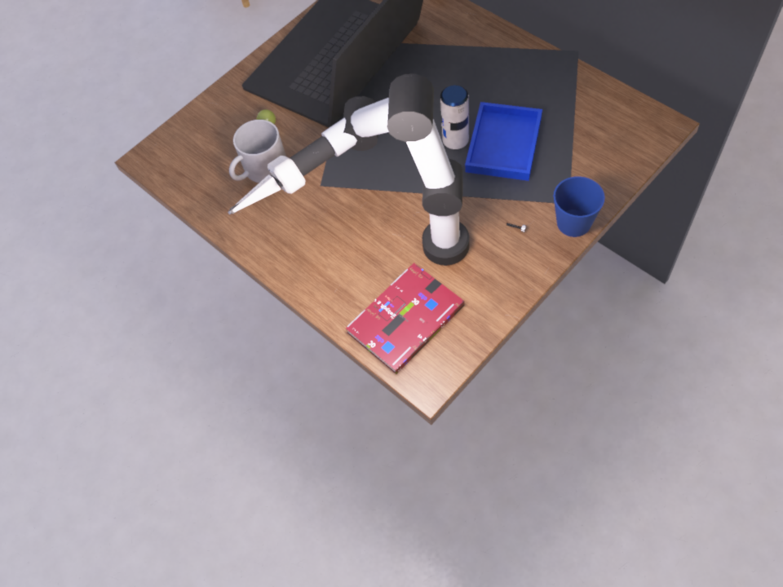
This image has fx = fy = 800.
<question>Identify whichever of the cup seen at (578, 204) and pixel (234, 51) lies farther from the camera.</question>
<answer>Pixel (234, 51).</answer>
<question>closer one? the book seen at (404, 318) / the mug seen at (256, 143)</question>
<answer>The book.</answer>
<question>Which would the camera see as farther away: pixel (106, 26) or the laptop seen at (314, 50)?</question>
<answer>Pixel (106, 26).</answer>
